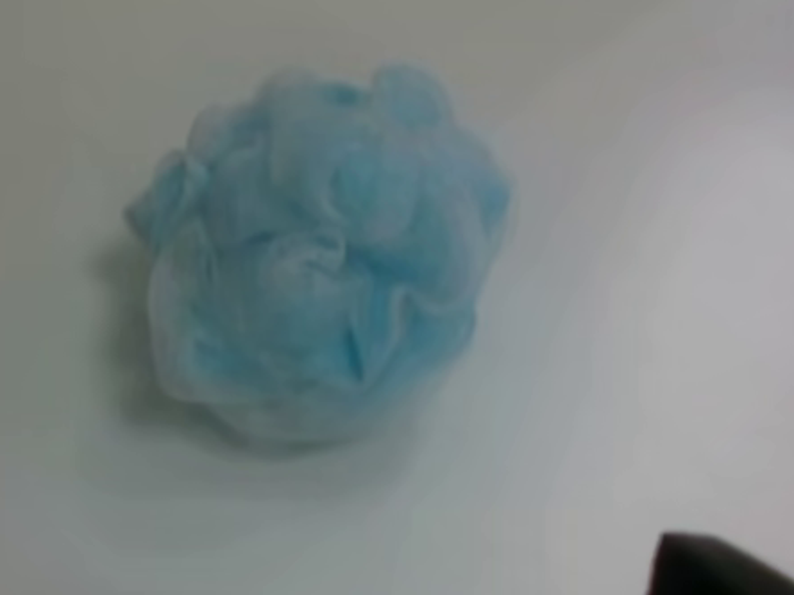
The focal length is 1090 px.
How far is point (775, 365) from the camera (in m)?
0.413
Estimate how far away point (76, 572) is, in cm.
38.6
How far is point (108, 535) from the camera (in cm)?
39.4
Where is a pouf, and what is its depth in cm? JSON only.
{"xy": [324, 251], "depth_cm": 33.0}
